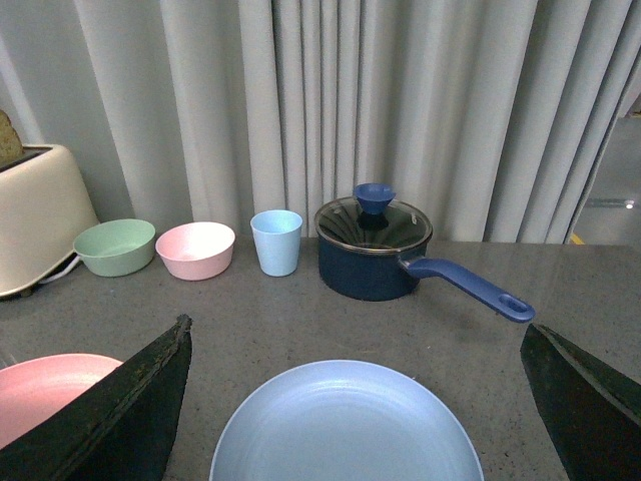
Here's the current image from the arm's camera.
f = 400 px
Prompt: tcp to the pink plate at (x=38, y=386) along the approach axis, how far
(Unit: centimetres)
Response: 19.2 centimetres

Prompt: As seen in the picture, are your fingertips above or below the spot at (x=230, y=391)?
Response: above

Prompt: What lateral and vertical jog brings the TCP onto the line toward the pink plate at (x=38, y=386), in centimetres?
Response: 28.9 centimetres left, 24.7 centimetres down

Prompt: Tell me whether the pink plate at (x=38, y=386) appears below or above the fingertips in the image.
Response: below

